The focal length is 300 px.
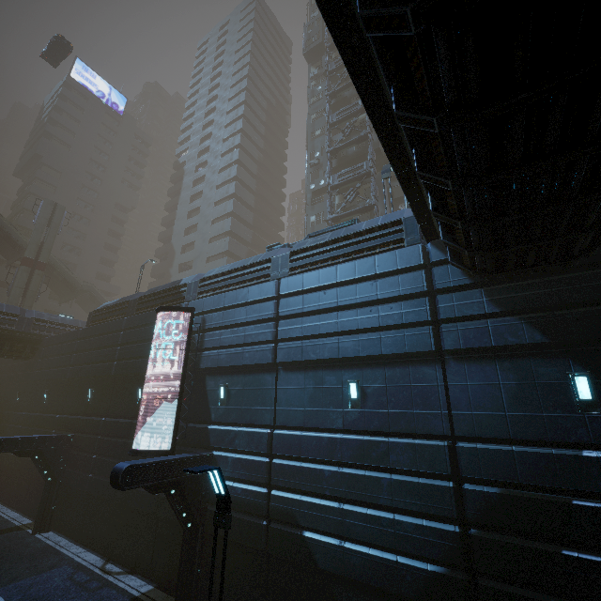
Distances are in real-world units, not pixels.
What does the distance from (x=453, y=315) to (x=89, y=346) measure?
22.4m

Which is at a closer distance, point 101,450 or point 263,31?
point 101,450

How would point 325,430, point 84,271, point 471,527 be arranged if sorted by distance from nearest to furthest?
point 471,527 → point 325,430 → point 84,271

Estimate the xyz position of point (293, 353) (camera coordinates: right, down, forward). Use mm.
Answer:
(-267, 2008, 11375)

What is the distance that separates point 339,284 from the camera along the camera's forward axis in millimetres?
11273

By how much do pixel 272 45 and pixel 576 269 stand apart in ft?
239

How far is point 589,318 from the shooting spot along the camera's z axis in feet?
23.4

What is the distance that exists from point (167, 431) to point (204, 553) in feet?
16.6

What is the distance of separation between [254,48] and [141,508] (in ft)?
218

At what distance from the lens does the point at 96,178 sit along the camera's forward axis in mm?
57219

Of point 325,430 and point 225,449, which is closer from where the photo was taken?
point 325,430

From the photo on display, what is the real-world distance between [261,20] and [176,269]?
5144 centimetres

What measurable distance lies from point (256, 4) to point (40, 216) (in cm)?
5488

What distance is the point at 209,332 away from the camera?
1434 cm

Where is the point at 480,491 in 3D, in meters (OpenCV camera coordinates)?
(4.36, 4.63, 7.28)

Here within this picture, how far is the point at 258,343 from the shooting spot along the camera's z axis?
41.2 ft

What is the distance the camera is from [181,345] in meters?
15.3

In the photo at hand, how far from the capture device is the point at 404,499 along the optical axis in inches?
318

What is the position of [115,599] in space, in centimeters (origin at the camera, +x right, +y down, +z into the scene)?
(-676, 1089, 1095)

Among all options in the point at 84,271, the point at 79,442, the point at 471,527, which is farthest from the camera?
the point at 84,271

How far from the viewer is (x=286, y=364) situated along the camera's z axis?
38.2 ft

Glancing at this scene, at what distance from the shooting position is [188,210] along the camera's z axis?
154ft
